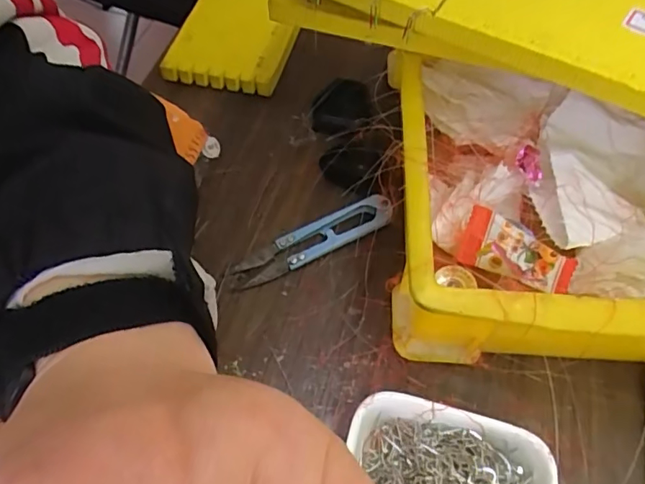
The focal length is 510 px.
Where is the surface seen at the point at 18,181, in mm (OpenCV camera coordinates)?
(-112, -22, 185)

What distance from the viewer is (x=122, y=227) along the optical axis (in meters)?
0.19

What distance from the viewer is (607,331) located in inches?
7.51

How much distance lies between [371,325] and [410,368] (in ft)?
0.10

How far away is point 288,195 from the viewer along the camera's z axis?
0.31m

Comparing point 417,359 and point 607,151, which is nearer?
point 417,359

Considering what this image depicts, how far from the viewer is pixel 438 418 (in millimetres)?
216

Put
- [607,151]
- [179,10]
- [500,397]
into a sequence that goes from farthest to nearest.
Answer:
[179,10]
[607,151]
[500,397]

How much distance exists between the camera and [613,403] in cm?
24.9

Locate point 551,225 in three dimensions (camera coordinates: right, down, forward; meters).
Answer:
(0.116, -0.009, 0.261)

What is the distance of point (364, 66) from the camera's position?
34.0 cm

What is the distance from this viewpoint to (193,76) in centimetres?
35.2

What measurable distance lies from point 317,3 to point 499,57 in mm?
94

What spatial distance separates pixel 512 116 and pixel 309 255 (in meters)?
0.14

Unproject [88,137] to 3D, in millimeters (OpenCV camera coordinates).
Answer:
(-95, -43, 206)

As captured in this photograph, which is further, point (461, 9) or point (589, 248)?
point (461, 9)

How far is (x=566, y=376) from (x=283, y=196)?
18.1cm

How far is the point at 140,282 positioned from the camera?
17.3cm

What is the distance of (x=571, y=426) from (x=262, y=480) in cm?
20.1

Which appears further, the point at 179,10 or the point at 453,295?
the point at 179,10

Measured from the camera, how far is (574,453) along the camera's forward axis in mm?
237

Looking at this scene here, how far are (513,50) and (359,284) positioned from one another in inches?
5.32

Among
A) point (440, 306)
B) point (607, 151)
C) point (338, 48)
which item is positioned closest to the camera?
point (440, 306)
